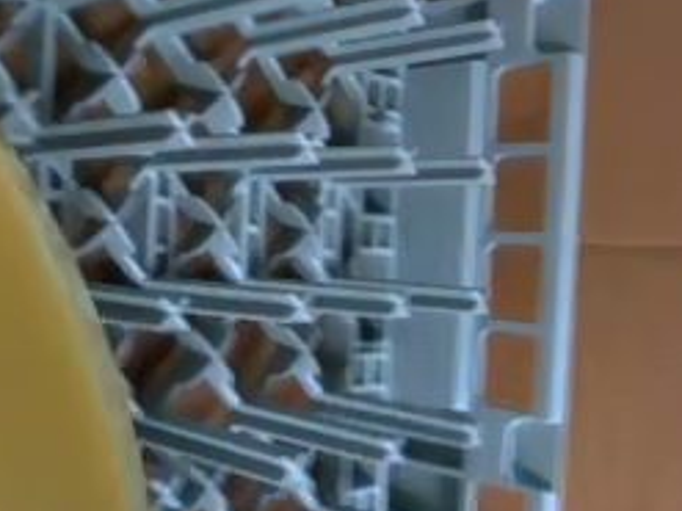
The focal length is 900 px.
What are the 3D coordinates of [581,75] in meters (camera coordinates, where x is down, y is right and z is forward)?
(-0.075, 0.098, 0.412)

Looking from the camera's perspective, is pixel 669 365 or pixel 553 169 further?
pixel 669 365

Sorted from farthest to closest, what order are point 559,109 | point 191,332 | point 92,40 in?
point 559,109 → point 191,332 → point 92,40

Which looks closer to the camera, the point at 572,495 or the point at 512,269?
the point at 512,269

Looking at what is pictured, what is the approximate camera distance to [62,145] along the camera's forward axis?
29.9 centimetres

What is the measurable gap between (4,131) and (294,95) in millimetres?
154

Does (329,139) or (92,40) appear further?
(329,139)

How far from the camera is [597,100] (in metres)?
0.599

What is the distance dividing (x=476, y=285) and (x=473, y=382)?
45 millimetres

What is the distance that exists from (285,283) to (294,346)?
1.84 inches

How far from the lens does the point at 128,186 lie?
341 millimetres

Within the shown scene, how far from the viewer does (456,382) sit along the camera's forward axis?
0.434m

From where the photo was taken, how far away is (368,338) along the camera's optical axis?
1.463 feet

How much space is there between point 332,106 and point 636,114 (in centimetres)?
22.8

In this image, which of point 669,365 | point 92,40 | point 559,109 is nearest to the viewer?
point 92,40

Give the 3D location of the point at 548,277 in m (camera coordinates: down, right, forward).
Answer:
(0.010, 0.087, 0.420)

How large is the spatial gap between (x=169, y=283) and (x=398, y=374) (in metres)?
0.138

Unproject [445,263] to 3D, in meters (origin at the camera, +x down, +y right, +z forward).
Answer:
(0.004, 0.046, 0.438)

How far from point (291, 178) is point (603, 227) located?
0.261 m

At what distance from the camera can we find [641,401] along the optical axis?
0.575 m

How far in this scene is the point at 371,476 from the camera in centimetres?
43.7

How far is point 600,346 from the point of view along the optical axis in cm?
59.2

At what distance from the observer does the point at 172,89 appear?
0.363 m
